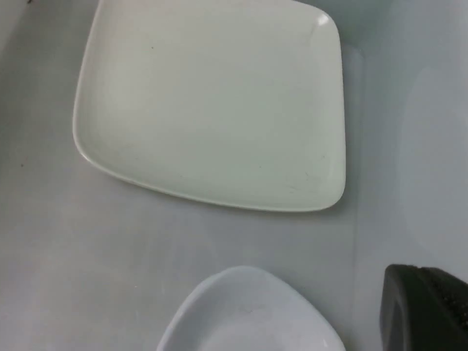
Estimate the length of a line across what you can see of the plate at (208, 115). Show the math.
Actual span ≈ 24.0 cm
Opposite edges: (75, 105), (343, 105)
Span in the image = 343 - 75 = 268 px
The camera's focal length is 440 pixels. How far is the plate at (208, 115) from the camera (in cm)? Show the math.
Distance = focal length * actual span / span in the image = 440 * 24.0 / 268 = 39.4 cm
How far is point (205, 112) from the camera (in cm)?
39.7
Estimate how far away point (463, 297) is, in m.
0.097
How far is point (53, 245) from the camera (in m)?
0.321
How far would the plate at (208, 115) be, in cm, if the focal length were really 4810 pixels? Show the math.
Distance = focal length * actual span / span in the image = 4810 * 24.0 / 268 = 430.7 cm
